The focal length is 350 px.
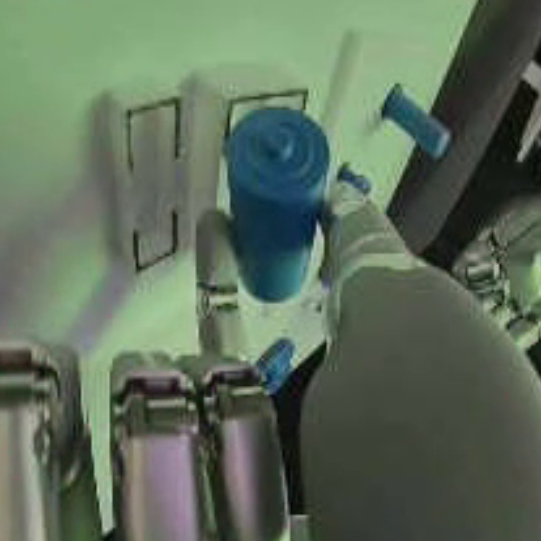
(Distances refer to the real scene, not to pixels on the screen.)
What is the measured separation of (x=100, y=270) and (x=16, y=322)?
3.7 centimetres

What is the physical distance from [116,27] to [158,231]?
0.060m

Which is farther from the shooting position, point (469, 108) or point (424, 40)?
point (469, 108)

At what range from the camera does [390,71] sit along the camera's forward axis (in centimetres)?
19.7

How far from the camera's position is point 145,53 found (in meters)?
0.101

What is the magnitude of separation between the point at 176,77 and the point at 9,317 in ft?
0.297

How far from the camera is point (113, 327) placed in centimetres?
15.8

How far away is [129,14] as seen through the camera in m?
0.090

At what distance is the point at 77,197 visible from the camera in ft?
0.362

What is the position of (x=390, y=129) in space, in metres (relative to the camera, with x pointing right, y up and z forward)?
(0.084, 0.081, 0.237)

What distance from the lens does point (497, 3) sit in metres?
0.267

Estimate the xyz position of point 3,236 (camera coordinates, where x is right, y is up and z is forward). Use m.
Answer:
(-0.085, 0.011, 0.096)

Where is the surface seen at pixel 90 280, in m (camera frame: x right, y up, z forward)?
(-0.072, -0.002, 0.133)

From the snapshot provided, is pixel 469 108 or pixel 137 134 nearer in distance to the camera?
pixel 137 134

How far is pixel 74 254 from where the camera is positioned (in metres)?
0.121

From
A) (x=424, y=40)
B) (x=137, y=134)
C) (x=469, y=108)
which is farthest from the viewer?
(x=469, y=108)

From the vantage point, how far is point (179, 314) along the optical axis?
0.629ft

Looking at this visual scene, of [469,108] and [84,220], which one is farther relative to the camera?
[469,108]

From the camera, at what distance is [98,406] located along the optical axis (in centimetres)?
17.9

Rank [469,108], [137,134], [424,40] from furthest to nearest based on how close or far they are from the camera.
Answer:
[469,108]
[424,40]
[137,134]

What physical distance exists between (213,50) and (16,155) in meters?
0.069

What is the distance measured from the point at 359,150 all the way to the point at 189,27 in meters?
0.140

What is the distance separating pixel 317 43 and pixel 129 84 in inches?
3.42
